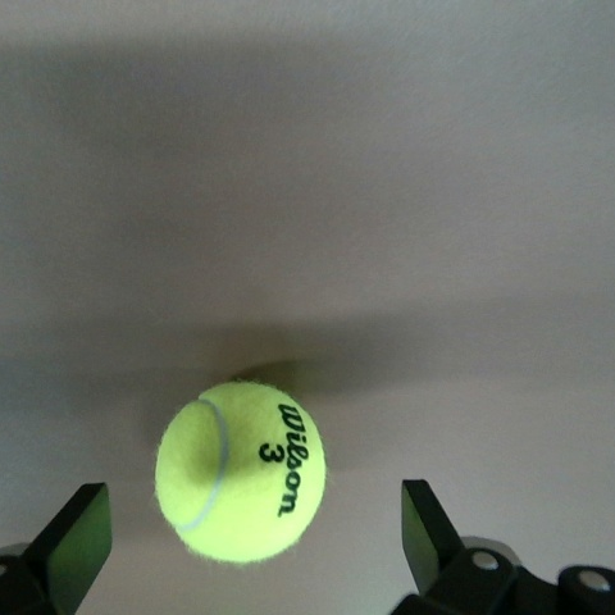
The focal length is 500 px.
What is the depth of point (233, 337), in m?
0.204
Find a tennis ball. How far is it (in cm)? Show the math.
Position in the image: (241, 460)
Edges: (240, 382), (240, 563)
Span in pixels = 563 - 382 = 181 px
Actual span ≈ 6.6 cm
Distance from the camera = focal length × actual span / span in pixels = 500 × 6.6 / 181 = 18.2 cm
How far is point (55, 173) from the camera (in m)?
0.171
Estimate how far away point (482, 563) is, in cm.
10.3
